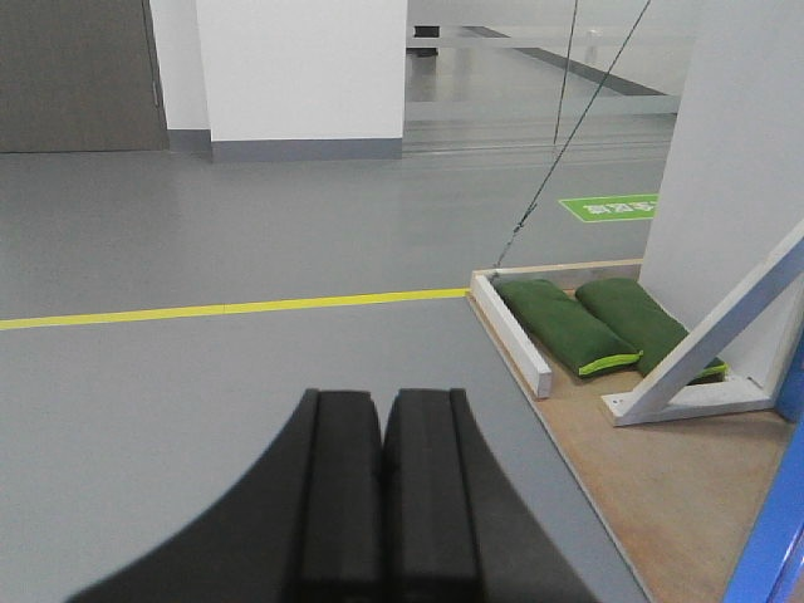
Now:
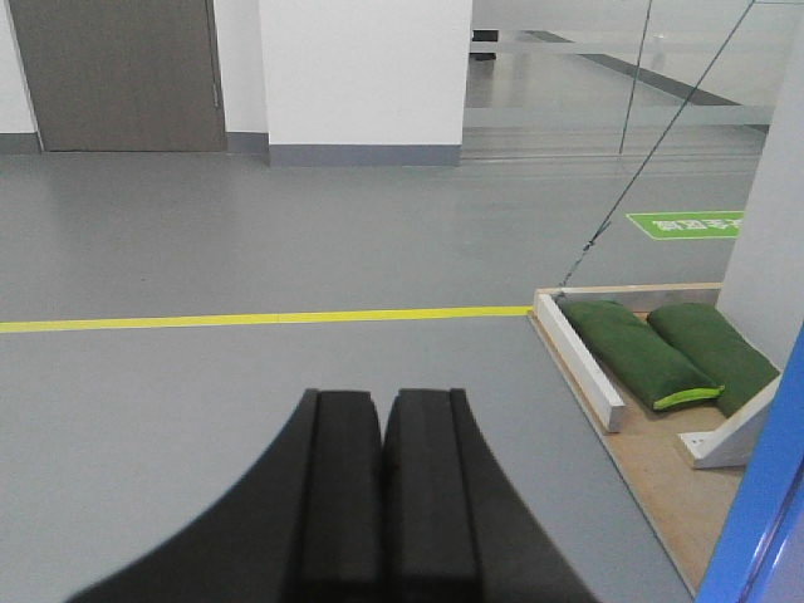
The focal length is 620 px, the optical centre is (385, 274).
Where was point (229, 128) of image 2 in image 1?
[170, 126]
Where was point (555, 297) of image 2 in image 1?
[490, 277]
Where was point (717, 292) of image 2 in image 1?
[639, 267]
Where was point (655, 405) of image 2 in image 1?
[580, 371]
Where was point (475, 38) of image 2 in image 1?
[417, 34]
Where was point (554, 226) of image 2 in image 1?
[491, 213]
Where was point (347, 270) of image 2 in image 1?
[291, 261]
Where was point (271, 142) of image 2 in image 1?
[214, 139]
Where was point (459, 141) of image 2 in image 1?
[400, 134]
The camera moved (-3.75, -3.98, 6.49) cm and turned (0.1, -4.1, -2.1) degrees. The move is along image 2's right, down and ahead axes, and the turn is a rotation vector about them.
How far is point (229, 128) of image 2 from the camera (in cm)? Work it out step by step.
Match in image 1: (170, 126)
Lens distortion: small
Without the rotation = (170, 126) rotated by (-0.1, 4.1, 2.1) degrees = (224, 123)
Shift in x = 224 − 229 = -5 px, too small to triangulate
Depth ≈ 323.4 cm
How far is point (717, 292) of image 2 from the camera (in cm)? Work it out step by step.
Match in image 1: (639, 267)
Lens distortion: small
Without the rotation = (639, 267) rotated by (-0.1, 4.1, 2.1) degrees = (693, 278)
Shift in x = 693 − 717 = -24 px
Pixels from centre = 693 − 385 = 308 px
Depth = (focal length × move right − pixels from centre × move ahead) / shift = (620 × (-3.75) − 308 × 6.49) / (-24) = (-2325 − 1998.92) / (-24) = -4323.92 / (-24) = 180.2 cm
